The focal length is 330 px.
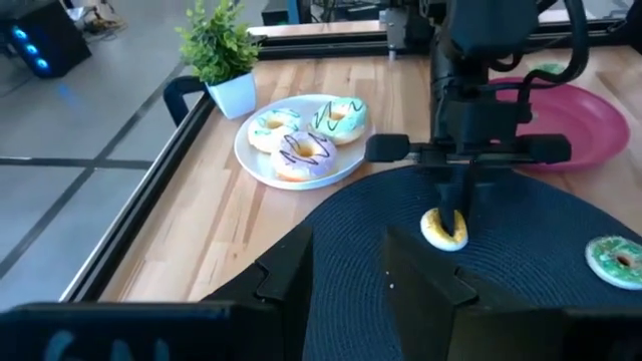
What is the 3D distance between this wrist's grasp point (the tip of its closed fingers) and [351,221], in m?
0.263

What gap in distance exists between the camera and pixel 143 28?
3.559 meters

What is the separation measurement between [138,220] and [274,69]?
402 mm

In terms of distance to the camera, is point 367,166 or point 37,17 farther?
point 37,17

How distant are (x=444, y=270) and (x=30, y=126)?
3.160 m

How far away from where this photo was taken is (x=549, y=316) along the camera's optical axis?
0.040m

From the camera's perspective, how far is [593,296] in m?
0.287

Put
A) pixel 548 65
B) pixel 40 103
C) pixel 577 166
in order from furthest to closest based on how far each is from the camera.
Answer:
pixel 40 103, pixel 548 65, pixel 577 166

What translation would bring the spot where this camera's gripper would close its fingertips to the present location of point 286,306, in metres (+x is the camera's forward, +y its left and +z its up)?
(-0.050, 0.017, -0.003)

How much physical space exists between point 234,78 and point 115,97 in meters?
2.576

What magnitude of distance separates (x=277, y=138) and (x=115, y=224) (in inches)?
8.68

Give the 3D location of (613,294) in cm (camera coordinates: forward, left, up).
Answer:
(28.6, -25.8, -9.8)

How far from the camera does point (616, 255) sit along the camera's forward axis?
29.9cm

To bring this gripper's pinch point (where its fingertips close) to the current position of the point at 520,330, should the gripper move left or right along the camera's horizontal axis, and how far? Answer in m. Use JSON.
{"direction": "right", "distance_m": 0.017}

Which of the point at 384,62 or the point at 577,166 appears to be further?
the point at 384,62

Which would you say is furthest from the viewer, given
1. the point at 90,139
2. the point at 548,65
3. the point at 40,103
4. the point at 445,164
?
the point at 40,103

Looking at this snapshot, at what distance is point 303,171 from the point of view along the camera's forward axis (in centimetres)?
38.8

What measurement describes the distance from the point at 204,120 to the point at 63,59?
130.56 inches

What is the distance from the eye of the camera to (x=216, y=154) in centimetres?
48.1

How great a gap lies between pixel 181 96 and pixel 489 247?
0.532m

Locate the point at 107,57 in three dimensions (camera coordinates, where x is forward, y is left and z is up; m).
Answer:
(3.097, 2.076, 1.215)

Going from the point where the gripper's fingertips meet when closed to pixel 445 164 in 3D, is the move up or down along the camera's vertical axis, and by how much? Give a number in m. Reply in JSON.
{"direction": "up", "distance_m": 0.038}

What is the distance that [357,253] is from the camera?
13.41 inches

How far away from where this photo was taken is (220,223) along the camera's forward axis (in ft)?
1.279

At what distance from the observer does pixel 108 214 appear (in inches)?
64.79

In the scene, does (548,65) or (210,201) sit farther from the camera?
(548,65)

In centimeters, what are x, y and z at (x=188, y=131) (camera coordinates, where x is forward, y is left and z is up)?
(50.6, 21.1, 8.1)
